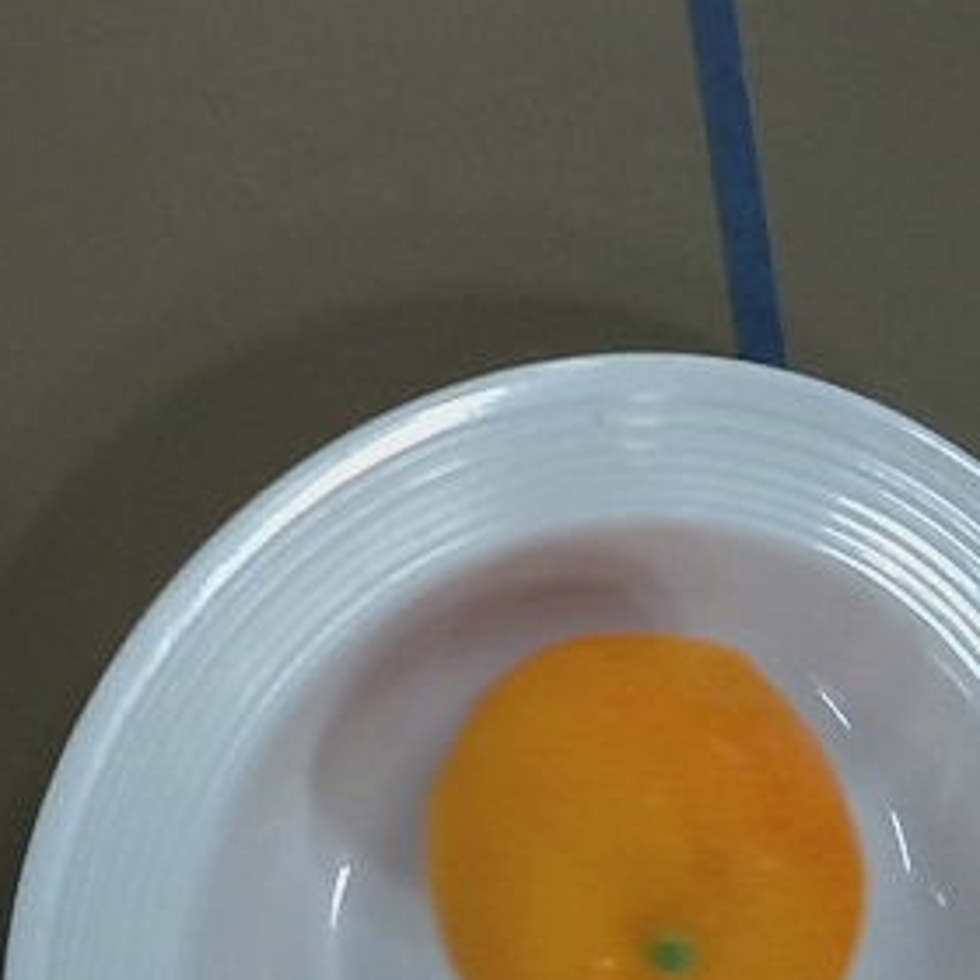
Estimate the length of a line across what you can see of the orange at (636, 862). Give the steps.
Physical size ≈ 7.2 cm
Edge pixels: (428, 862), (859, 862)
Apparent size = 859 - 428 = 431 px
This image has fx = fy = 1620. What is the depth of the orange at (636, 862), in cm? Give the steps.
Distance from the camera = focal length * physical size / apparent size = 1620 * 7.2 / 431 = 27.1 cm
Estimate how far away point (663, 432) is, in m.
0.286
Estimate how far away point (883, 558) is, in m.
0.294
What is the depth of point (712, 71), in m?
0.326
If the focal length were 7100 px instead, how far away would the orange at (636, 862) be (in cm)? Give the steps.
Distance from the camera = focal length * physical size / apparent size = 7100 * 7.2 / 431 = 118.6 cm
